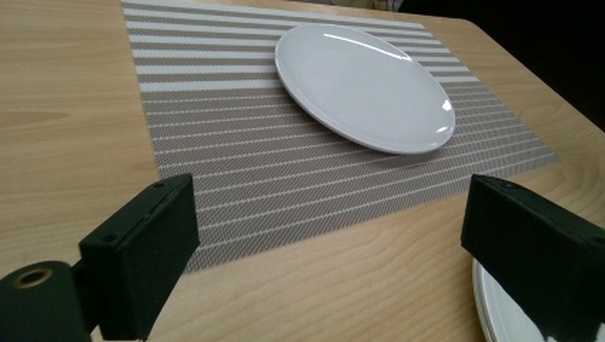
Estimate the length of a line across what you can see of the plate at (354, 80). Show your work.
Real size ~ 19.7 cm
Edge pixels: (279, 40), (450, 137)
Apparent size = sqrt((450 - 279)**2 + (137 - 40)**2) = 197 px
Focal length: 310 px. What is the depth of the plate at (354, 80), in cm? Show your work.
Distance from the camera = focal length * real size / apparent size = 310 * 19.7 / 197 = 31.0 cm
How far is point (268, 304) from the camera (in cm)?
17.6
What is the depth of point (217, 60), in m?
0.295
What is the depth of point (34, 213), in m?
0.168
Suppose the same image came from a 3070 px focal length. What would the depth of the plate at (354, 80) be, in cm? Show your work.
Distance from the camera = focal length * real size / apparent size = 3070 * 19.7 / 197 = 307.0 cm
